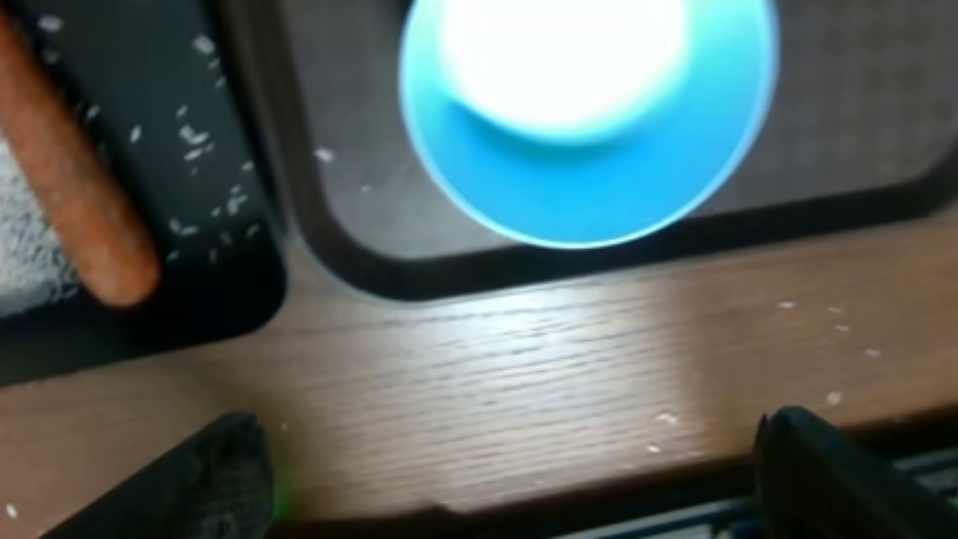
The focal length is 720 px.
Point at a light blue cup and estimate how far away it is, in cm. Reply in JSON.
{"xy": [579, 160], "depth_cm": 27.9}
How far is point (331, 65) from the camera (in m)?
0.262
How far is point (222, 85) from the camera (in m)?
0.260
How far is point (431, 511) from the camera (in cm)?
35.6
